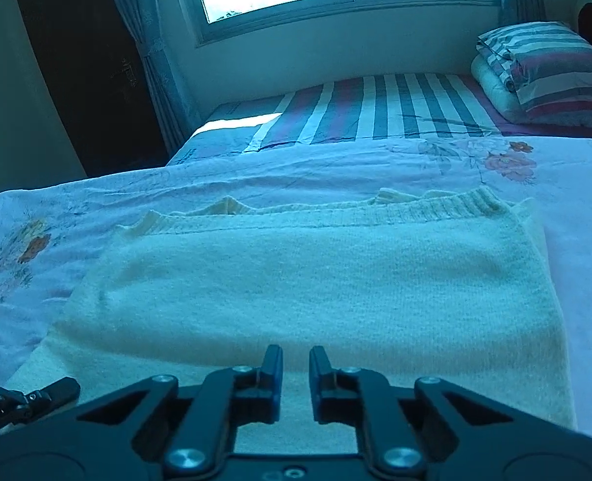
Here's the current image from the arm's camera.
Input: How far does the camera sit from pixel (148, 194)? A rough figure will do.
Output: 0.5 metres
Input: closer to camera: pixel (12, 246) or pixel (519, 394)?
Output: pixel (519, 394)
Input: Tell me the distance between pixel (148, 194) and pixel (12, 246). A rough figure will do.
Output: 0.3 metres
Input: How much more depth does pixel (65, 45) have than pixel (378, 95)? A rough figure will do.
Output: 0.3 metres
Input: Which of these two is further from the camera: pixel (30, 132), pixel (347, 5)?
Output: pixel (30, 132)
Input: Pixel (30, 132) is how far from pixel (378, 95)? A rough figure will do.
Output: 2.2 metres
